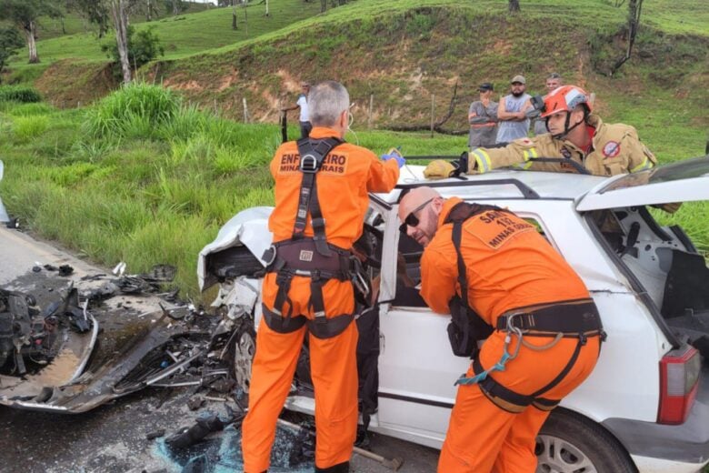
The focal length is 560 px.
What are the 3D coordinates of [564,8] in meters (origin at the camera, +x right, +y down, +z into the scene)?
(10.72, -11.60, 28.34)

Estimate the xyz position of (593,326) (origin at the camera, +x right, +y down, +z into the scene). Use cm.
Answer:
(92, 34, 214)

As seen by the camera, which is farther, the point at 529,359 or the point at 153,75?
the point at 153,75

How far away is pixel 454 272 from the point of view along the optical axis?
2244mm

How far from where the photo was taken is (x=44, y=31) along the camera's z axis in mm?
69125

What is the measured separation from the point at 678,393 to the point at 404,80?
2619cm

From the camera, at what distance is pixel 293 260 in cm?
259

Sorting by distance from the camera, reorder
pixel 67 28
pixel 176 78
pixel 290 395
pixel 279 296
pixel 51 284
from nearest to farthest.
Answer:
1. pixel 279 296
2. pixel 290 395
3. pixel 51 284
4. pixel 176 78
5. pixel 67 28

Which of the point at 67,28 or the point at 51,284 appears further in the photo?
the point at 67,28

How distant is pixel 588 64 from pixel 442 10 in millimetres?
9199

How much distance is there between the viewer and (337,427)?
2732 millimetres

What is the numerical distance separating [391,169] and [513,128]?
20.3ft

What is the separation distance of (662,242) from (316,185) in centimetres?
197

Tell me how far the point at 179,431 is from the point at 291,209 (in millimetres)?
1618

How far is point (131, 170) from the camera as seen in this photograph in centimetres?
999

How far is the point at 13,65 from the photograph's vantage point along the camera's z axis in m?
44.8

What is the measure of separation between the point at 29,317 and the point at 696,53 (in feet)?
86.4

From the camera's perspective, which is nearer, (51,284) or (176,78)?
(51,284)

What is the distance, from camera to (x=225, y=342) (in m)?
3.86

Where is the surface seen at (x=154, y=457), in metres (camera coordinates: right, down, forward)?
(-1.12, 1.24, 3.12)

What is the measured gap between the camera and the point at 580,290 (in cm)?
218

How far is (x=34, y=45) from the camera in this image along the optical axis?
150 feet

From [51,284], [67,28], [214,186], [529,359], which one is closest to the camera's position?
[529,359]
